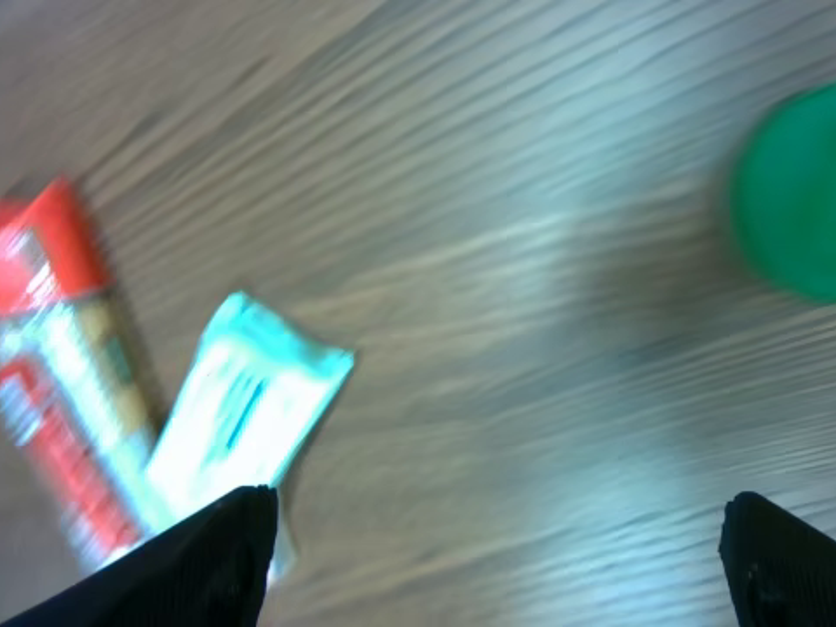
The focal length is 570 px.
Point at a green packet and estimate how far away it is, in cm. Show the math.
Position in the image: (265, 380)
Edges: (182, 392), (295, 454)
Span in the image = sqrt((295 - 182)**2 + (454 - 392)**2) = 129 px
True span ~ 7.0 cm
Distance from the camera = focal length * true span / span in the image = 570 * 7.0 / 129 = 30.9 cm
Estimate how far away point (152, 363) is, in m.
0.340
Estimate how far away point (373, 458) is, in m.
0.321
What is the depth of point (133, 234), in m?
0.321
